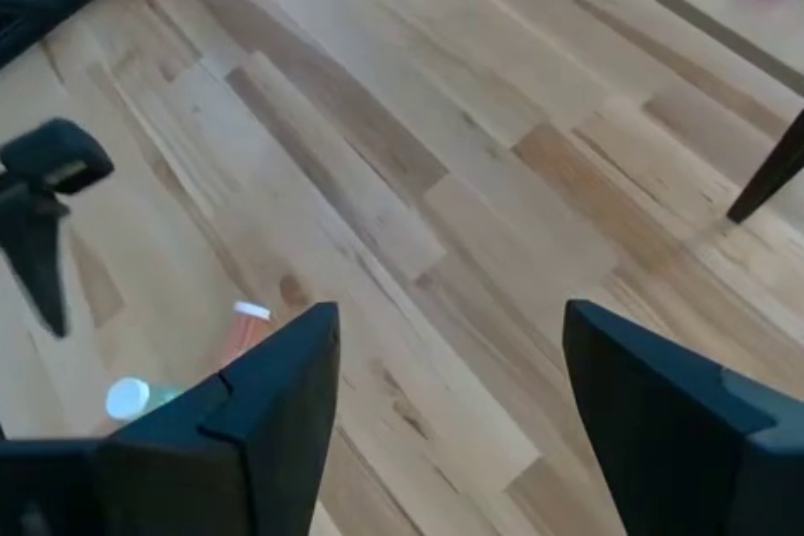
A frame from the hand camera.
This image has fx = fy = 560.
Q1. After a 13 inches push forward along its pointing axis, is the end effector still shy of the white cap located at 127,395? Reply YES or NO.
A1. NO.

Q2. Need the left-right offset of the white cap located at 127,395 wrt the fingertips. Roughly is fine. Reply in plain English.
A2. For the white cap located at 127,395: 8 inches to the left.

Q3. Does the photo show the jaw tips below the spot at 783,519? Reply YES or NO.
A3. NO.

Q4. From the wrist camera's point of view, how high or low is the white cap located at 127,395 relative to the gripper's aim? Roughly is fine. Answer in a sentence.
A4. Moving 7 inches down aligns it.

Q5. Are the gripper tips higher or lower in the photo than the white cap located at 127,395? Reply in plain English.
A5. In the photo, the gripper tips appear higher than the white cap located at 127,395.

